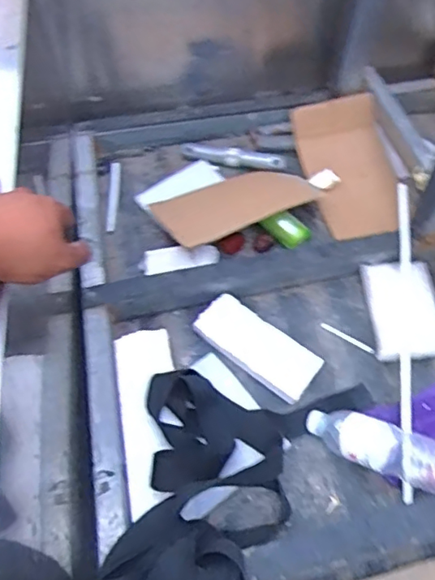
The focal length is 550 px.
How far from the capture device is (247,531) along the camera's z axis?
742 mm

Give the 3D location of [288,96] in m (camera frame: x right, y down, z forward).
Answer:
(0.156, -0.421, 1.136)

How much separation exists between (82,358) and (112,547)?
10.07 inches

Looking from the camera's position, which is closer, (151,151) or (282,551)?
(282,551)

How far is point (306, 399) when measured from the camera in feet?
2.707

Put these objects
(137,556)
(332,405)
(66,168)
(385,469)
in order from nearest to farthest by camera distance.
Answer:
(137,556), (385,469), (332,405), (66,168)

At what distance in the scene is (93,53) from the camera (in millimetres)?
1071

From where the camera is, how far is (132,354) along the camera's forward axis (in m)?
0.836

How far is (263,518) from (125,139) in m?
0.737

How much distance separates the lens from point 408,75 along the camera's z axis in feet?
3.791

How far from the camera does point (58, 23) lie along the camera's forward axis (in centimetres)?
100.5

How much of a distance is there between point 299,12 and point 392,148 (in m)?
0.341

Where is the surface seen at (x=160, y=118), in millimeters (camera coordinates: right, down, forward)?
(-113, -353, 1093)

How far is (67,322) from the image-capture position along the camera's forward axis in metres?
0.839

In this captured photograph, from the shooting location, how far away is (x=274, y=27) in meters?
1.082

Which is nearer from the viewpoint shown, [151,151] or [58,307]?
[58,307]

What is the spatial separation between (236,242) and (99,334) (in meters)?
0.301

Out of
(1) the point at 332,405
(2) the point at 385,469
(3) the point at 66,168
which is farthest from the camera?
(3) the point at 66,168

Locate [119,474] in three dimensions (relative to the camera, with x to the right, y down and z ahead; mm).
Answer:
(-118, 227, 724)

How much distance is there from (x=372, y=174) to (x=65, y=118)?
0.634 metres

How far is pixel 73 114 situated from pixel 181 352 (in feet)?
1.811

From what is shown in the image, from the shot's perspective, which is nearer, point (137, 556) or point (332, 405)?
point (137, 556)

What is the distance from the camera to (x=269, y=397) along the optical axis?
0.843 meters
